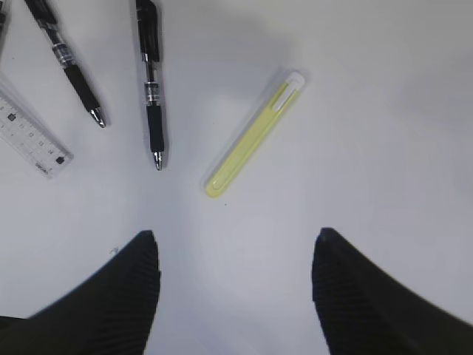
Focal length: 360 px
fingertip-to-black pen at (49, 26) distance	10.4 inches
